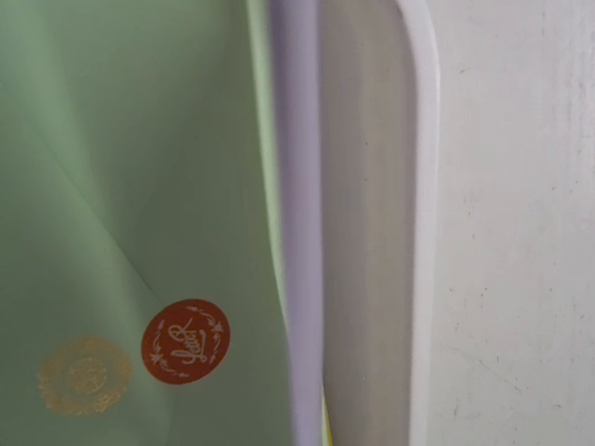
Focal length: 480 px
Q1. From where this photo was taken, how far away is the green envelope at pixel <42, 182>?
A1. 12.1 cm

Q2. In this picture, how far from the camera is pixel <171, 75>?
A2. 12.7 cm

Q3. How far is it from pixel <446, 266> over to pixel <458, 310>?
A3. 2.1 cm

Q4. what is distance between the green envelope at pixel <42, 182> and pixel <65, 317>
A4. 3.5 cm

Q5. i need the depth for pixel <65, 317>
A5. 13.2 cm

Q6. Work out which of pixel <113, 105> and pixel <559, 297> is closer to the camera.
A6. Pixel <113, 105>

